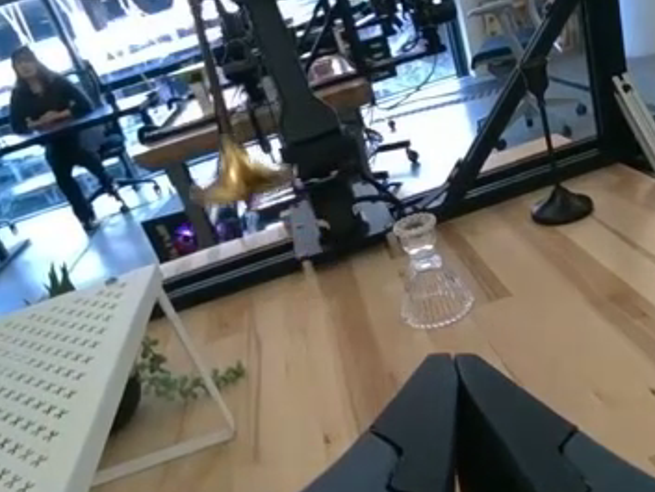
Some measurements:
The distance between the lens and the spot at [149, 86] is 388 centimeters.
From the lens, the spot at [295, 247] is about 76 centimeters away.
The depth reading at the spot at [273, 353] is 60 centimeters.
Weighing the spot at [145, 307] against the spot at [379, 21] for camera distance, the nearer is the spot at [145, 307].
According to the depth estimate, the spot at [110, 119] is 380 centimeters from the camera.
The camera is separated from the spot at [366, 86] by 194 centimeters.
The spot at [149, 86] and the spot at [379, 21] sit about 193 centimeters from each other.
